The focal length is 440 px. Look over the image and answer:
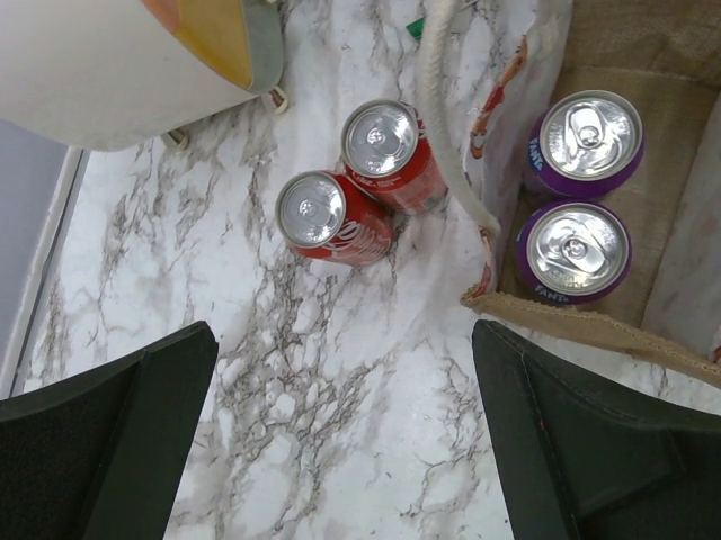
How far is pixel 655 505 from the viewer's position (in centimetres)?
6.1

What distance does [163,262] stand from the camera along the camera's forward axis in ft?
1.59

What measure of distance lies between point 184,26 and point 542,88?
9.50 inches

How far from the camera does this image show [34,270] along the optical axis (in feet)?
1.80

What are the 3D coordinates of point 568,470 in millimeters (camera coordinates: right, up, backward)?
(38, -36, -82)

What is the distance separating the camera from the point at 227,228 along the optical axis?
1.517ft

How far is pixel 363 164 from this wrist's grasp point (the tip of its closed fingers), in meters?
0.18

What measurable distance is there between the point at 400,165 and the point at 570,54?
165mm

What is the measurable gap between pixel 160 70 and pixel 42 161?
0.33 m

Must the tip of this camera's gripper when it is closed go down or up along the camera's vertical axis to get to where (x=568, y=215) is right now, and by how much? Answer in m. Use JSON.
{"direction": "up", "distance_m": 0.054}

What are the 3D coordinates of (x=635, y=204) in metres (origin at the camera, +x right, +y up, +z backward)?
(0.214, 0.057, -0.345)

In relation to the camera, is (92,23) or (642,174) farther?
(642,174)

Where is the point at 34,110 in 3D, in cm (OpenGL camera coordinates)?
(-24.8, 12.4, -32.8)

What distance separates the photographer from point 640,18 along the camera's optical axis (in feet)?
0.92

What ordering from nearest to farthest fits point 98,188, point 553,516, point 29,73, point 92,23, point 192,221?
point 553,516 → point 92,23 → point 29,73 → point 192,221 → point 98,188

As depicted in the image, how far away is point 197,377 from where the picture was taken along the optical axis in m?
0.13

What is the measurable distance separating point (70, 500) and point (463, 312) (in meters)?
0.34

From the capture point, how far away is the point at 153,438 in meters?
0.11

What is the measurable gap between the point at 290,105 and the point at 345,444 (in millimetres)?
338

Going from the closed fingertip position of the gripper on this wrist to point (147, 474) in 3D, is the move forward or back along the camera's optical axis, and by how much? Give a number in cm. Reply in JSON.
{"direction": "back", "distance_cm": 4.7}

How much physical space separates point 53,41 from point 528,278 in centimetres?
33.5

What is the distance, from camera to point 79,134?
1.204ft

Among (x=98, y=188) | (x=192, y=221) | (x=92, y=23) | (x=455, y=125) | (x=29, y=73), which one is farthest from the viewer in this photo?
(x=98, y=188)

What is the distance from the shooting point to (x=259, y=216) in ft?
1.48

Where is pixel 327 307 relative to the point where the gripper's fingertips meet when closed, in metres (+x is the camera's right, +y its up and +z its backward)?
(-0.029, -0.012, -0.274)

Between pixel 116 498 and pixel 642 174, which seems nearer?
pixel 116 498

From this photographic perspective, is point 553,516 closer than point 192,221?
Yes
